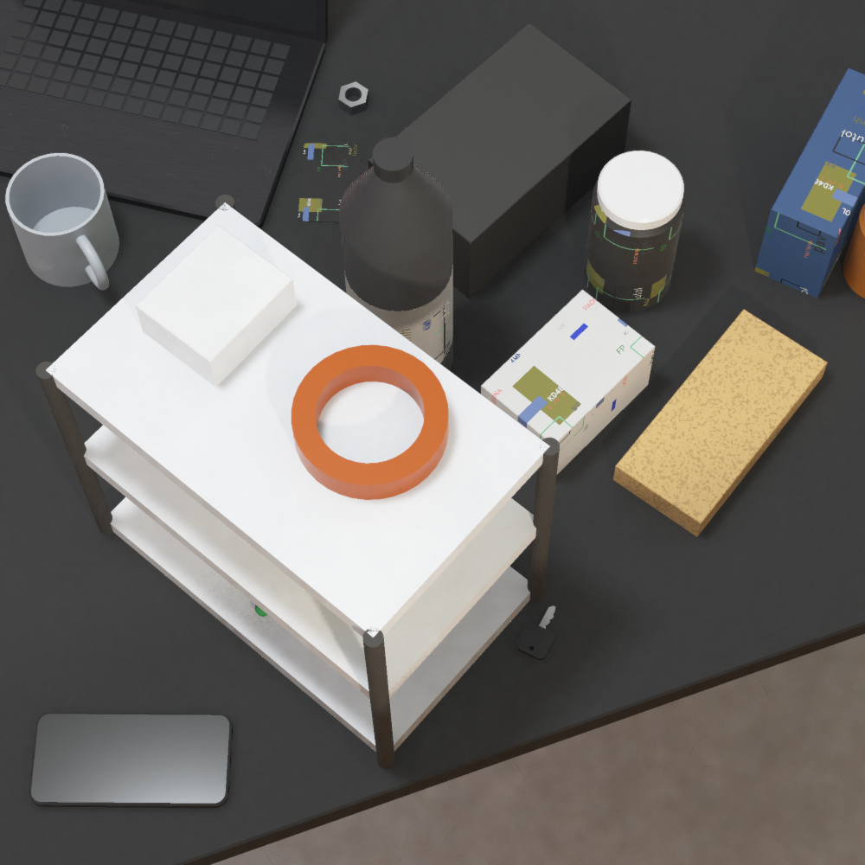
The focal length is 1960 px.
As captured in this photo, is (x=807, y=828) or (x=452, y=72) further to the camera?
(x=807, y=828)

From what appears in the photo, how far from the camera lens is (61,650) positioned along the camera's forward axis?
160.7 cm

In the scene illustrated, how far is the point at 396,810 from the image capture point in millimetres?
2386

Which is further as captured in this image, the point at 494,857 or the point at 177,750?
the point at 494,857

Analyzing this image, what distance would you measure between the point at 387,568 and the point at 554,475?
0.151 metres

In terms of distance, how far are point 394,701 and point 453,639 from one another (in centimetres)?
7.1

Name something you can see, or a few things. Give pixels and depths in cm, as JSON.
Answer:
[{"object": "nut", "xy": [353, 105], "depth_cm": 183.0}, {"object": "bottle", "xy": [401, 248], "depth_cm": 149.2}]

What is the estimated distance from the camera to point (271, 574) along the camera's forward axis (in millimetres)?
1475

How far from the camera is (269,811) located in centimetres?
154.5

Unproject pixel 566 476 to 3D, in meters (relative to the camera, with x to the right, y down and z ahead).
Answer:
(0.114, 0.037, 1.672)

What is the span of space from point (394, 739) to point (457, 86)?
58.2 centimetres

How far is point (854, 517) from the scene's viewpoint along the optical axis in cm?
165.2

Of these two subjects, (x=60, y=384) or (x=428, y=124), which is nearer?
(x=60, y=384)

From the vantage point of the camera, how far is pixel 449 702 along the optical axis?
1.583m

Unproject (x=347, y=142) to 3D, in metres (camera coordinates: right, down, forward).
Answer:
(-0.079, -0.271, 1.828)

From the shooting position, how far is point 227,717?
61.90 inches

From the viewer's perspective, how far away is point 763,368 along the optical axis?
66.30 inches

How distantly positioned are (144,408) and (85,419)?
0.325m
